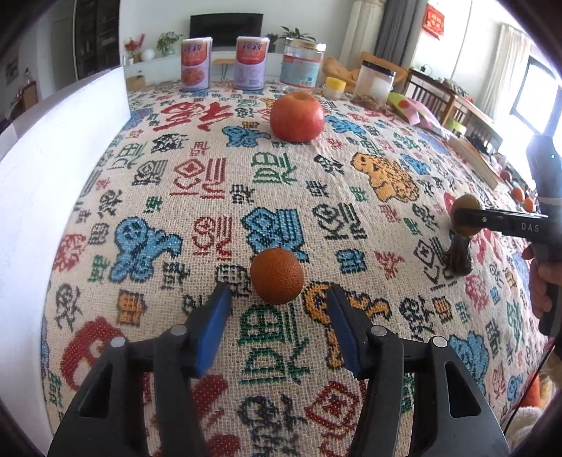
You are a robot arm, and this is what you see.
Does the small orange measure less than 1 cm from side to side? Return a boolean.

false

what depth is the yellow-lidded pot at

38.9 cm

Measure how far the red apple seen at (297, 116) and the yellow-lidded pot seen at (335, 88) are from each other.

28.5 cm

